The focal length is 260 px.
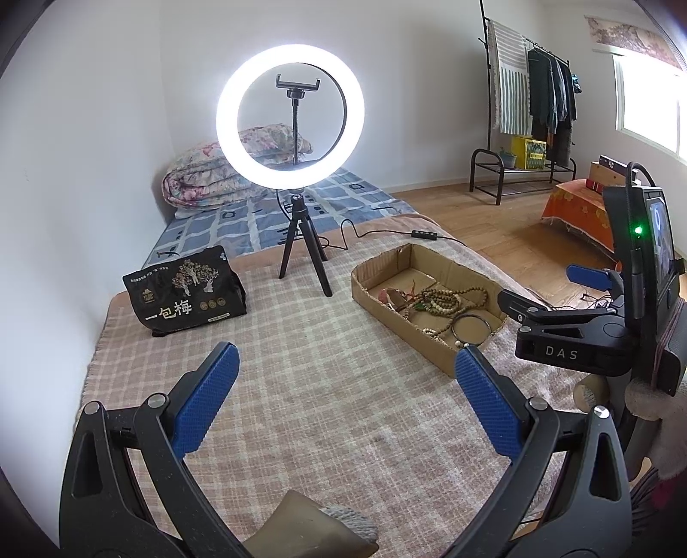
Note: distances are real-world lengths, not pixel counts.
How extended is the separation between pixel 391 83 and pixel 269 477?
81.14 inches

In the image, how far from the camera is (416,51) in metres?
1.39

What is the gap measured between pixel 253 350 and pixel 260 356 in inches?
0.73

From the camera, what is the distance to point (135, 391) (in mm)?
326

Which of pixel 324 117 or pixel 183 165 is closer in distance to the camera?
pixel 183 165

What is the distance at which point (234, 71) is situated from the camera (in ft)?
3.73

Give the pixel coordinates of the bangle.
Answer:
[472, 327]

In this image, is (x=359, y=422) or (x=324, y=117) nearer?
(x=359, y=422)

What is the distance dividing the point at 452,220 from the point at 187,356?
153.3cm

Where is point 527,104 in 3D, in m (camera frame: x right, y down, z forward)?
(1.517, -1.369, 1.458)

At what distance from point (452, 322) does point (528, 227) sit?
55.73 inches

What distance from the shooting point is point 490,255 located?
116.3 centimetres

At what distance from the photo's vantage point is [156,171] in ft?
3.29

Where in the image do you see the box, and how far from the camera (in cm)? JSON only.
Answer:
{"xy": [387, 309], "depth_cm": 39.3}

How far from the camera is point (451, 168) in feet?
6.63

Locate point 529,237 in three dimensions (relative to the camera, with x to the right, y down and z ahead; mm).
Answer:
(1090, -195, 1274)

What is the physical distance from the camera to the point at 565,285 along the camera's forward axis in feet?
2.97

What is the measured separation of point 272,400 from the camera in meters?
0.34

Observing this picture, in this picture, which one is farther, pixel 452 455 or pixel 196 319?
pixel 196 319
